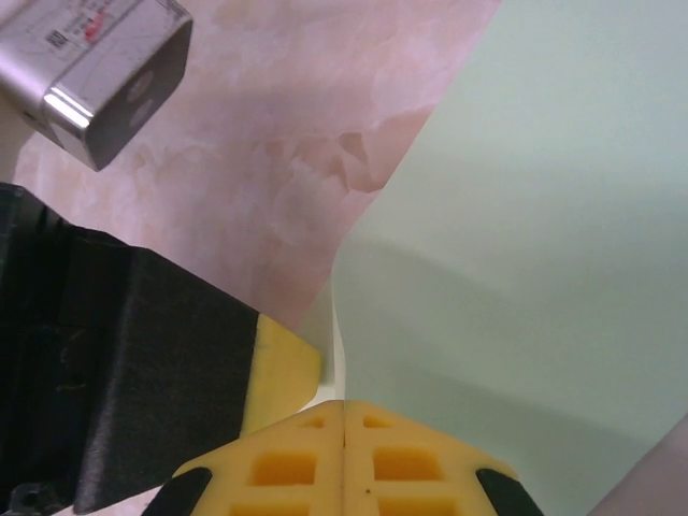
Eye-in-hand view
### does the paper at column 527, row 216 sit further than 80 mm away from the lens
yes

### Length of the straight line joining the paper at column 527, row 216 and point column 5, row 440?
128 mm

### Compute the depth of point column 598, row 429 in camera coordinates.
98 mm

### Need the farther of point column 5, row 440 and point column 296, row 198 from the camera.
point column 296, row 198

